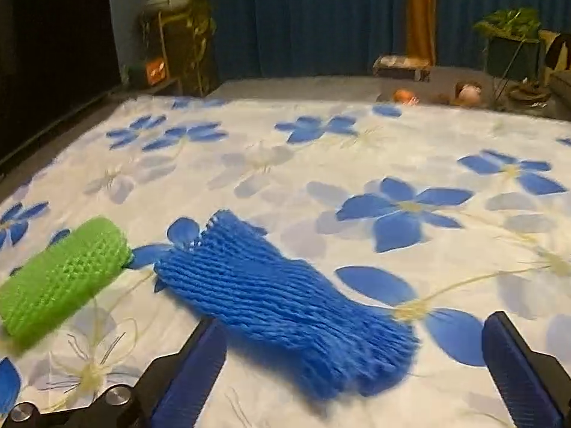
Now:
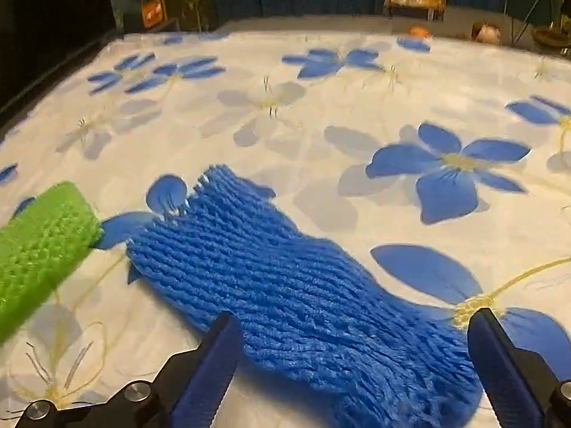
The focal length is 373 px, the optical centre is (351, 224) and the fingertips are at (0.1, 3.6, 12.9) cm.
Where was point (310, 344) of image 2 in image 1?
[286, 323]
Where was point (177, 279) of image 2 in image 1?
[194, 285]
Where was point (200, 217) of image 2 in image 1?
[211, 246]
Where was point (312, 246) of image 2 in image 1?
[291, 264]
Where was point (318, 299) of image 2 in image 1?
[293, 295]
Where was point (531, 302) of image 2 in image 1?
[457, 304]
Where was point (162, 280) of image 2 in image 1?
[183, 286]
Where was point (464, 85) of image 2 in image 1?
[425, 144]
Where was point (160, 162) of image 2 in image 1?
[177, 207]
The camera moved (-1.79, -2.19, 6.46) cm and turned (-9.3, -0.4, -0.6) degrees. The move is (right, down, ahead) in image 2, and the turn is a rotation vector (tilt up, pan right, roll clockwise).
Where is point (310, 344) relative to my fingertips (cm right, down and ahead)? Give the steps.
Match in image 1: (286, 323)
Lens distortion: small
Corrected for the turn = (286, 323) rotated by (9.3, 0.4, 0.6) degrees = (290, 260)
Shift in y = 260 - 344 = -84 px
Pixels from centre = 260 - 224 = 36 px
Depth = (focal length * move down - pixels from centre * move ahead) / shift = (373 * (-2.19) - 36 * 6.46) / (-84) = (-816.87 - 232.56) / (-84) = -1049.43 / (-84) = 12.5 cm
Right of the camera ≈ -1.4 cm
Down from the camera ≈ 4.2 cm
From the fingertips = (right, down, depth) - fingertips = (-1.4, 4.2, 12.5) - (0.1, 3.6, 12.9) = (-1.5, 0.6, -0.4) cm
Between the fingers? yes
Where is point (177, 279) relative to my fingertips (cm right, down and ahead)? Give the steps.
Match in image 1: (194, 285)
Lens distortion: significant, but it mostly cancels in the depth
Corrected for the turn = (194, 285) rotated by (9.3, 0.4, 0.6) degrees = (199, 222)
Shift in y = 222 - 279 = -57 px
Pixels from centre = 222 - 224 = -2 px
Depth = (focal length * move down - pixels from centre * move ahead) / shift = (373 * (-2.19) - (-2) * 6.46) / (-57) = (-816.87 - (-12.92)) / (-57) = -803.95 / (-57) = 14.1 cm
Right of the camera ≈ -7.2 cm
Down from the camera ≈ 2.3 cm
From the fingertips = (right, down, depth) - fingertips = (-7.2, 2.3, 14.1) - (0.1, 3.6, 12.9) = (-7.3, -1.3, 1.2) cm
Between the fingers? no
